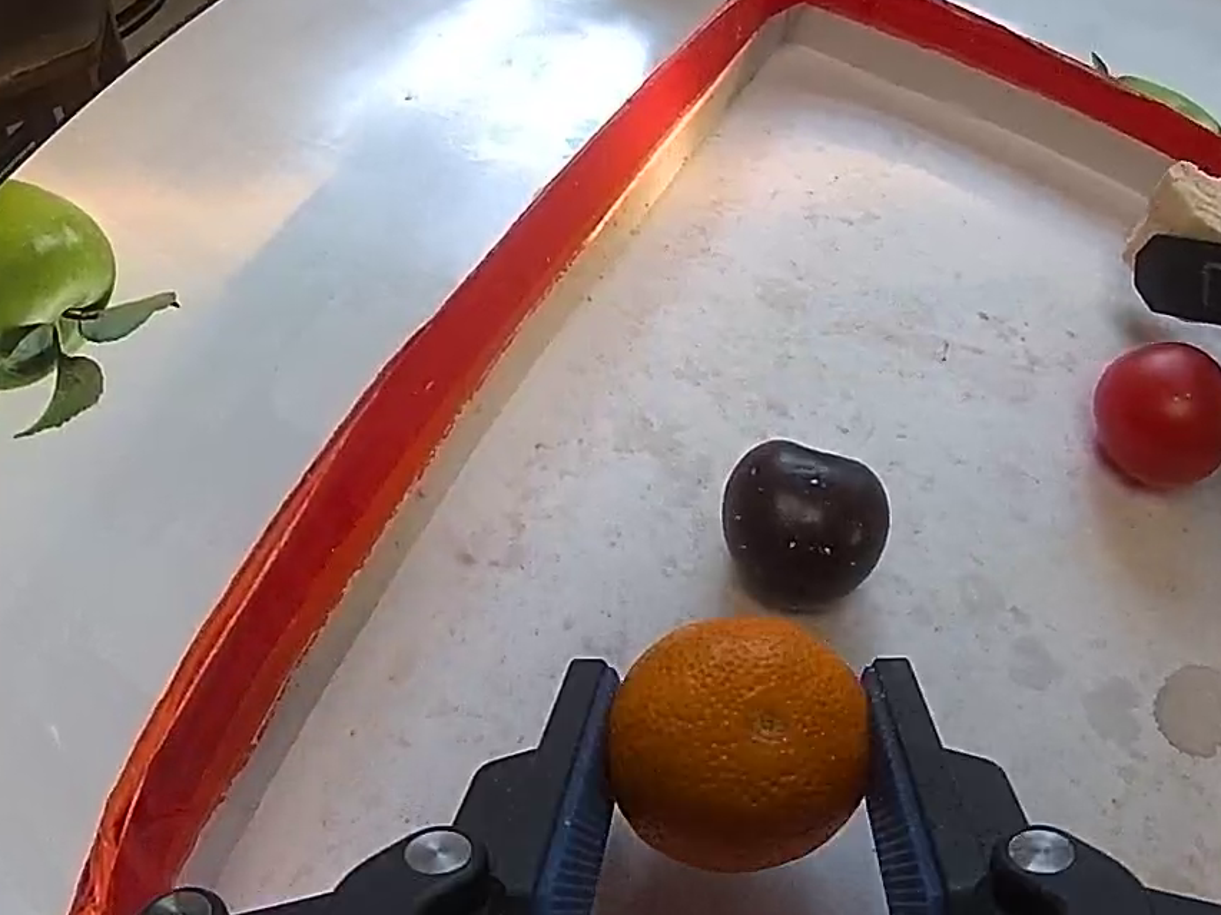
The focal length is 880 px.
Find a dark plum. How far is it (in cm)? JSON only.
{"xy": [803, 520], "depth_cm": 14.1}
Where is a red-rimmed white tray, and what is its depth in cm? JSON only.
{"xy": [381, 434], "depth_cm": 13.1}
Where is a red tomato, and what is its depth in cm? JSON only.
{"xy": [1164, 414], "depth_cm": 16.7}
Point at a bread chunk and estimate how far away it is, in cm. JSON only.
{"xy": [1203, 214], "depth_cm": 17.8}
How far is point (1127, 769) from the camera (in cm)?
14.9
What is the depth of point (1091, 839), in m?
0.140
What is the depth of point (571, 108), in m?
0.223
